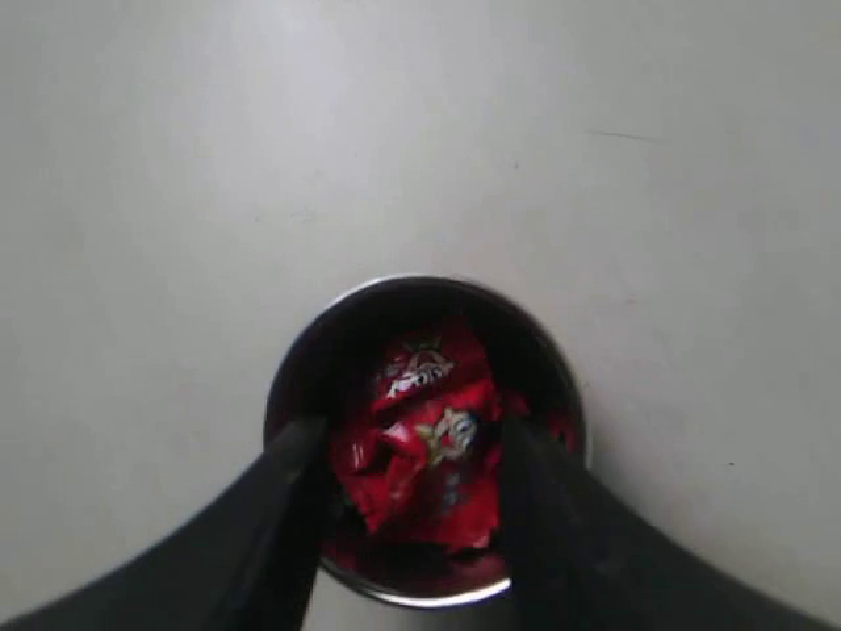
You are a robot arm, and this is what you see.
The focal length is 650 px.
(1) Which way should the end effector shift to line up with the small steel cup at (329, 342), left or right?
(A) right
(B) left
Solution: B
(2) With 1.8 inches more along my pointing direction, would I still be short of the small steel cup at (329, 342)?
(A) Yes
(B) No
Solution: B
